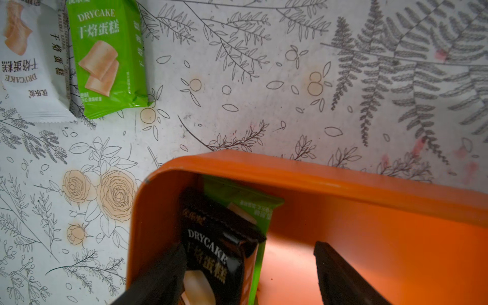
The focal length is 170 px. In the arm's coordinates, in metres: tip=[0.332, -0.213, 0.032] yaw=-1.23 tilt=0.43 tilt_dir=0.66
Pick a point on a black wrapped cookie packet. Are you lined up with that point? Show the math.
Black wrapped cookie packet: pixel (211, 237)
Spot straight below the gripper: (246, 250)
Offset right in the image ≈ -0.016 m
Offset up in the image ≈ 0.011 m
Image right, in the arm's axes = (cos(yaw), sin(yaw)) = (cos(-1.23), sin(-1.23)) = (0.334, -0.942)
Image up, in the arm's axes = (-sin(yaw), cos(yaw)) = (0.942, 0.334)
Move = offset right × image right + offset up × image up = -0.016 × (0.334, -0.942) + 0.011 × (0.942, 0.334) = (0.005, 0.019) m
Target = tip + move = (0.332, -0.213) + (0.005, 0.019) = (0.337, -0.194) m
Distance to move = √(0.005² + 0.019²) = 0.01965 m
Lined up (within 0.02 m)? 0.01965 < 0.02, so yes
